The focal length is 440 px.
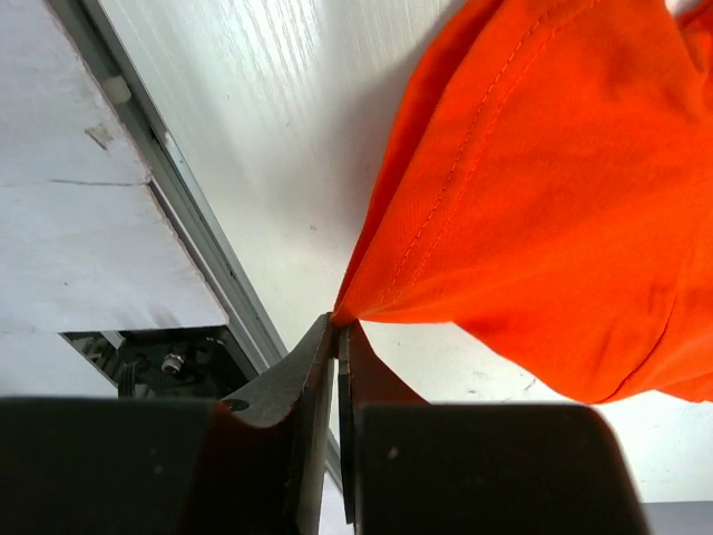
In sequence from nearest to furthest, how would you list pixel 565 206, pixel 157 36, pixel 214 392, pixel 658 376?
pixel 157 36, pixel 565 206, pixel 658 376, pixel 214 392

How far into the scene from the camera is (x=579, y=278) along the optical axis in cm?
19.1

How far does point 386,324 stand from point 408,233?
0.087 meters

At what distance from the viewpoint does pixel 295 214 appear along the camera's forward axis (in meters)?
0.189

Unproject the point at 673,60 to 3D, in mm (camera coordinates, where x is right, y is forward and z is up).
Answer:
(98, 134, 66)

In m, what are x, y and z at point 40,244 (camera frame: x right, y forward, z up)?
(-0.151, 0.206, 0.014)

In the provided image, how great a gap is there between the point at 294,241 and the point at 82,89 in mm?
97

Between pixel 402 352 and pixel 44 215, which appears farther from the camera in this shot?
pixel 402 352

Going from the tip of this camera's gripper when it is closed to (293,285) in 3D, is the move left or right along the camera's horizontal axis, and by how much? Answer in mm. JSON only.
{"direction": "left", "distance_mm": 26}

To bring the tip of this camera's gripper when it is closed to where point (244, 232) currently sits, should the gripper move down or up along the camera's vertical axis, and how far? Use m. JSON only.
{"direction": "up", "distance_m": 0.035}

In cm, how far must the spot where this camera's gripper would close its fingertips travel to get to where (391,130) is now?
7.3

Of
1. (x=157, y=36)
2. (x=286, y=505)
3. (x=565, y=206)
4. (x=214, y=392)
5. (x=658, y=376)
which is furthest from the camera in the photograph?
(x=214, y=392)

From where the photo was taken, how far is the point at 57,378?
30.7 cm

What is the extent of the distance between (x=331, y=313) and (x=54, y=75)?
0.404ft

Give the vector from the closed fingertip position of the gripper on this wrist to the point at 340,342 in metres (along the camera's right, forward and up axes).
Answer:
(0.002, -0.033, -0.002)

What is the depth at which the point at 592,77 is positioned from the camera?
142 millimetres

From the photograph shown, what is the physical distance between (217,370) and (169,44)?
193mm

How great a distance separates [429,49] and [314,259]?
0.104 m

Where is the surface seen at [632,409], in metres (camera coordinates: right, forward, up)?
(0.186, 0.292, -0.092)

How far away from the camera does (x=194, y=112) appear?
0.518 ft

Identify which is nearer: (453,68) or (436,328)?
(453,68)

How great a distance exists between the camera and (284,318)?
0.787 ft

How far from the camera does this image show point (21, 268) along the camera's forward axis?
22.0 cm

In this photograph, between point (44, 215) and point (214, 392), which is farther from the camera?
point (214, 392)

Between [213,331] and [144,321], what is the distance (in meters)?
0.037

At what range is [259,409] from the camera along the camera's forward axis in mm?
70

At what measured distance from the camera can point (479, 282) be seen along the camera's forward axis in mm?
178
